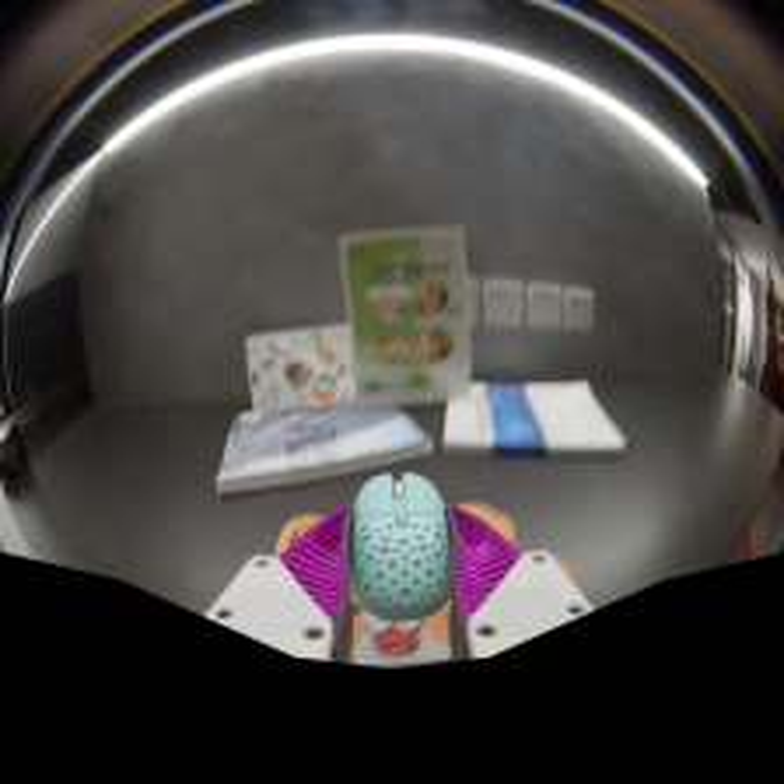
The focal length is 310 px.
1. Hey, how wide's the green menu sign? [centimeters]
20.5
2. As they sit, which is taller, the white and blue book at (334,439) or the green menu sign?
green menu sign
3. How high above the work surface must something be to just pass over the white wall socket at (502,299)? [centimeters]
23.4
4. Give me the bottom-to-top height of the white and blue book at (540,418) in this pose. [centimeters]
3.2
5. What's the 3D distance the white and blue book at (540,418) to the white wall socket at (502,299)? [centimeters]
26.5
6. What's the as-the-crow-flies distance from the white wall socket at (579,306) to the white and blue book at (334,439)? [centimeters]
60.4
